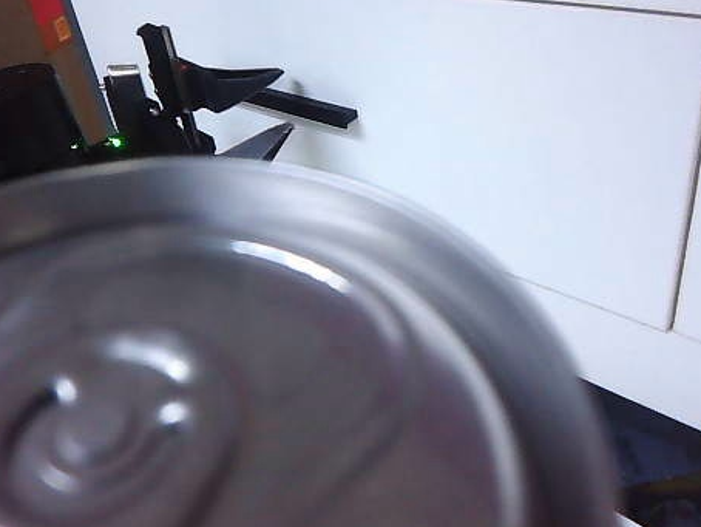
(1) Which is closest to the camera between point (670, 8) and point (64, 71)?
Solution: Point (670, 8)
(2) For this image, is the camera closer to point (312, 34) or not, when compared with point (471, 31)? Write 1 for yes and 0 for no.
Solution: 0
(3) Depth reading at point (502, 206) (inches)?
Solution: 18.3 inches
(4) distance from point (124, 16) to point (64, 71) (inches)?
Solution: 60.4 inches
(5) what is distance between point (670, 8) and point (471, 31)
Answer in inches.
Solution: 4.3 inches
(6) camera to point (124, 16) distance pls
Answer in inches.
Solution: 25.1 inches
